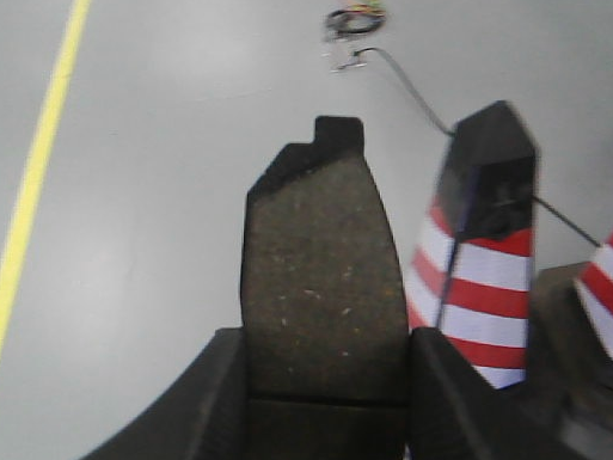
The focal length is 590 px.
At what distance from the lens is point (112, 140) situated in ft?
5.75

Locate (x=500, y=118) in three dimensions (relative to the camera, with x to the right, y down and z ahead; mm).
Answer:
(236, -135, 712)

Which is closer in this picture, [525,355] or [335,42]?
[525,355]

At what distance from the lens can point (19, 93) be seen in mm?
1949

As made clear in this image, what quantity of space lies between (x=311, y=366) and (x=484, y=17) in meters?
2.06

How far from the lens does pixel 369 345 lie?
0.12 meters

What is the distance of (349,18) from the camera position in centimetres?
198.9

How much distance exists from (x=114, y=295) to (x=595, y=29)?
1.64 metres

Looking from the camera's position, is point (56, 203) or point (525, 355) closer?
point (525, 355)

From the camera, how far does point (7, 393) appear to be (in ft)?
4.14

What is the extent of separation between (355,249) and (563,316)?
1208 millimetres

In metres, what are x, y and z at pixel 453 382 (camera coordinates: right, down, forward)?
(0.025, 0.026, 0.101)

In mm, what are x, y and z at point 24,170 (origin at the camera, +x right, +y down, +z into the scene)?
(-796, -169, 1709)

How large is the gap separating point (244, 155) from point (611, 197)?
953 millimetres

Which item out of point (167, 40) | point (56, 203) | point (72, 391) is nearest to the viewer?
point (72, 391)

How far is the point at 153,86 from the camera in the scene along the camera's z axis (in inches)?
74.91

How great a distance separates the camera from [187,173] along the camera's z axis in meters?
1.63

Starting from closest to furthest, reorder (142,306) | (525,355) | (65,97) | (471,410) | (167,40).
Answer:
1. (471,410)
2. (525,355)
3. (142,306)
4. (65,97)
5. (167,40)

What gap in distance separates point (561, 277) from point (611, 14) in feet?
3.63

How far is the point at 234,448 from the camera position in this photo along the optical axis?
0.364 feet

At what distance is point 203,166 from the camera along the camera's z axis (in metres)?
1.64

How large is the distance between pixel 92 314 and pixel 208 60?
3.214 ft

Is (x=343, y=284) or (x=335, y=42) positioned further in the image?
(x=335, y=42)
